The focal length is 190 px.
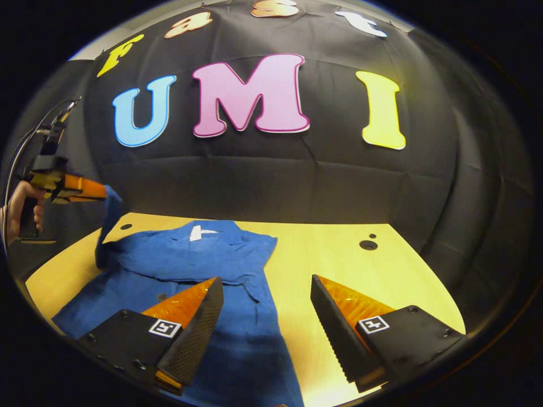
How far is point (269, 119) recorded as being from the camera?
1.502 feet

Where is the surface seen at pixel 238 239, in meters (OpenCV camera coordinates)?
(-0.094, 0.119, 0.505)

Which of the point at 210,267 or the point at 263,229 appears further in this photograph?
the point at 263,229

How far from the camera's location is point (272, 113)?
1.474 feet

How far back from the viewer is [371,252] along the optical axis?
37.8cm

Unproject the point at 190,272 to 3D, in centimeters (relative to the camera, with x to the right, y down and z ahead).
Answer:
(-17.4, 16.9, 33.7)

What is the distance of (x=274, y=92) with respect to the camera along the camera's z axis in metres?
0.42

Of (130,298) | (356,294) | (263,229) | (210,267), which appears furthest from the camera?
(263,229)

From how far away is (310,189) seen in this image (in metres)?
0.55

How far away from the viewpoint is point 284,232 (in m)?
0.52

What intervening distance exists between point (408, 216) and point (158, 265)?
82.6 centimetres

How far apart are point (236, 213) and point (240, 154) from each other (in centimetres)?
23.3

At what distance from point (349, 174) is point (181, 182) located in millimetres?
563

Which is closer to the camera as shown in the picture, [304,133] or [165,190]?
[304,133]

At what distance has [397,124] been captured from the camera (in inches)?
16.24

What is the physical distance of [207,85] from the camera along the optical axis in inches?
16.59

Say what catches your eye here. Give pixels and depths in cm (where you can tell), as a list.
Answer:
- light yellow wooden table [353,272]: 31.6 cm
- sleeve [107,226]
- white neck label [198,231]: 55.1 cm

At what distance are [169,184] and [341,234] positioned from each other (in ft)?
2.03
